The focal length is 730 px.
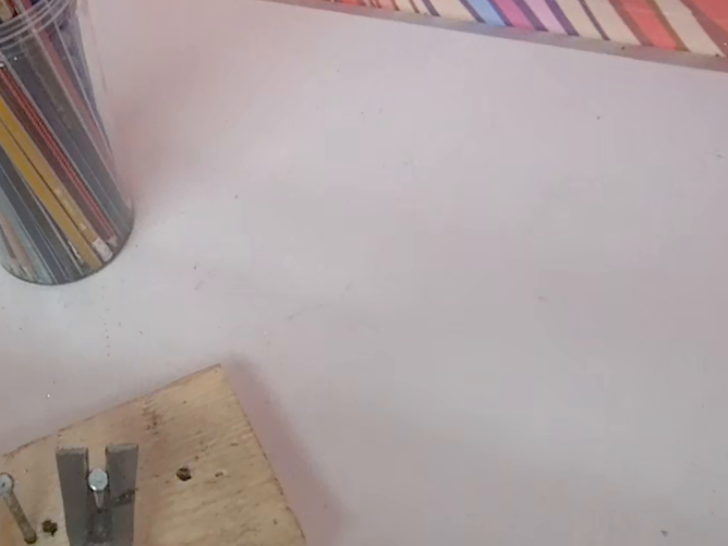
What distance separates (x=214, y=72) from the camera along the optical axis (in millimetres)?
488

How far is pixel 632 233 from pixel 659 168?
0.153ft

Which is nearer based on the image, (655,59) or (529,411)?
(529,411)

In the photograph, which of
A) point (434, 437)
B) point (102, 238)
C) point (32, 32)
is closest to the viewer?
point (32, 32)

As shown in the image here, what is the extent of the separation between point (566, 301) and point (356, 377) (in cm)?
10.5

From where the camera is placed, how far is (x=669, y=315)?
1.293 feet

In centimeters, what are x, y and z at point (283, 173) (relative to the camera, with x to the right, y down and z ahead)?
(-4.9, -5.3, 43.5)

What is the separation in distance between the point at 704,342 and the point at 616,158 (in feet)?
0.358

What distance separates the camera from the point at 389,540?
31.3 cm

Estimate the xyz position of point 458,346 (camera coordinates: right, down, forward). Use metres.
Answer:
(0.038, 0.033, 0.373)

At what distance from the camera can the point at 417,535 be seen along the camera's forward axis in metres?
0.315

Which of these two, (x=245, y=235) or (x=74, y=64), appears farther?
(x=245, y=235)

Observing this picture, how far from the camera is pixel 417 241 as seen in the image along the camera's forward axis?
0.410 m

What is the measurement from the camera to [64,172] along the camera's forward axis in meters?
0.330

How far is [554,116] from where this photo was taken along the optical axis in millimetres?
472

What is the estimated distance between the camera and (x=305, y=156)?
443 millimetres

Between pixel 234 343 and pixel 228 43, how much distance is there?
0.230 meters

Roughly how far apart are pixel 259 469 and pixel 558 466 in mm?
128

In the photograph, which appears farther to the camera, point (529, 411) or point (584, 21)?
point (584, 21)

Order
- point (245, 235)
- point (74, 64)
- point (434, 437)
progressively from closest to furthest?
point (74, 64) → point (434, 437) → point (245, 235)

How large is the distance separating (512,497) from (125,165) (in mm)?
269

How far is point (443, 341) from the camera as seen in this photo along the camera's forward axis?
0.374 metres

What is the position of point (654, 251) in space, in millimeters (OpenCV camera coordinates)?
(128, -8, 417)
